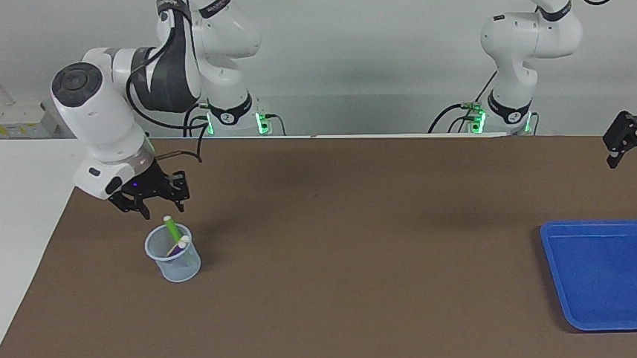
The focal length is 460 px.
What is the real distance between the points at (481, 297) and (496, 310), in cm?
4.2
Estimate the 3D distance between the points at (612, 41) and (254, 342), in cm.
171.3
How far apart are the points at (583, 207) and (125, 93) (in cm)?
99.5
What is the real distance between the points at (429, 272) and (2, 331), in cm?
87.4
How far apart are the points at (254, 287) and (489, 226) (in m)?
0.56
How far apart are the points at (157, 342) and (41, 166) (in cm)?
62.8
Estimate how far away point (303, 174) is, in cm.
117.1
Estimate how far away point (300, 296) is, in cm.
96.8
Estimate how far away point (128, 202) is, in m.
0.86
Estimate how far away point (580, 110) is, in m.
2.02
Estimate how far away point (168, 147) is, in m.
1.21
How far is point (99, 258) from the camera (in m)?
1.01
